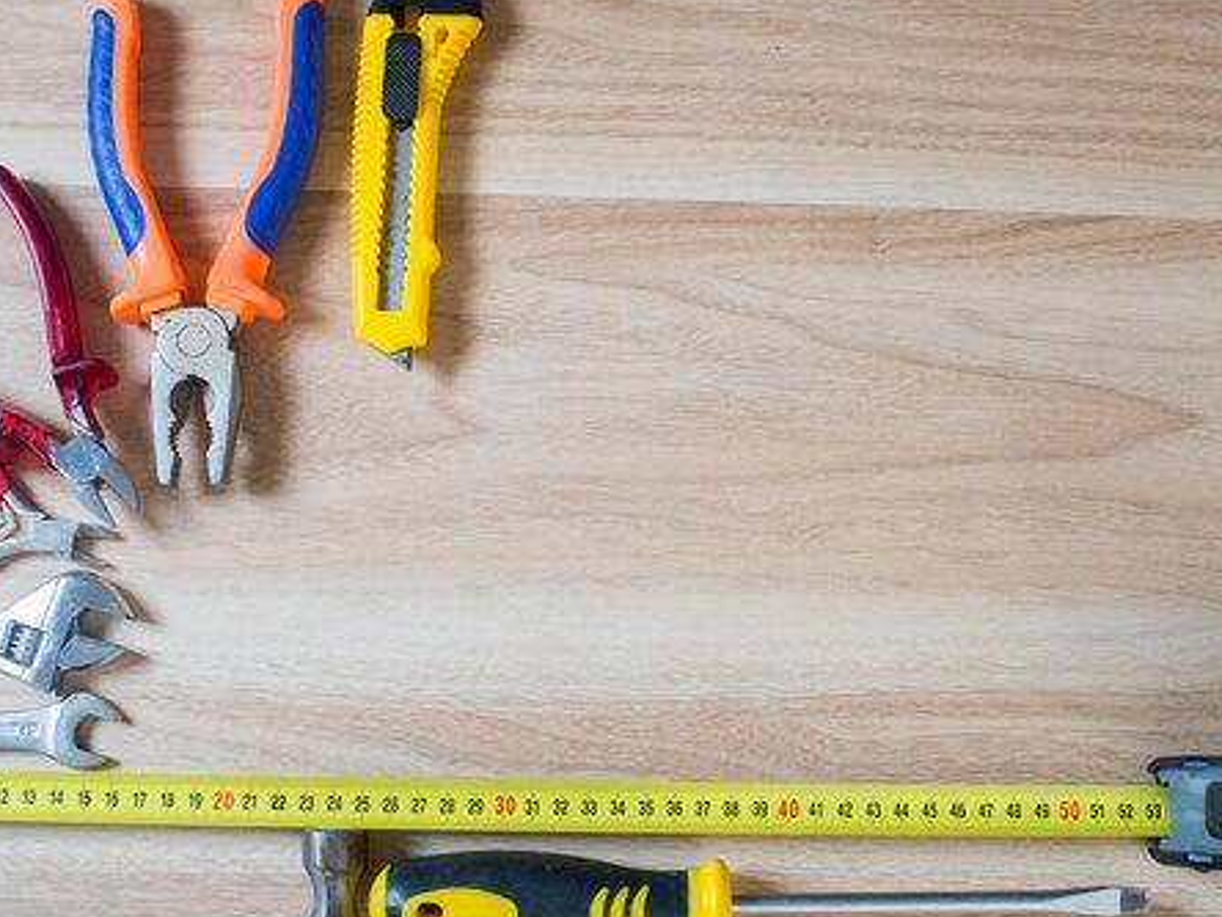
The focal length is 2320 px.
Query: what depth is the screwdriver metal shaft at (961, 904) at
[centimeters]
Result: 83 cm
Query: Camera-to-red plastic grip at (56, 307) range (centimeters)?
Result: 84 cm
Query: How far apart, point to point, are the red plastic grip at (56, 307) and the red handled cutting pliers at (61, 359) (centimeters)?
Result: 2 cm
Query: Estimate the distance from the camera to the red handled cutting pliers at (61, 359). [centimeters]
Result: 84 cm
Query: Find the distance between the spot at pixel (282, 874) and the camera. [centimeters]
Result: 85 cm
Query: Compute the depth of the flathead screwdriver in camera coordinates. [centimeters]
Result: 81 cm
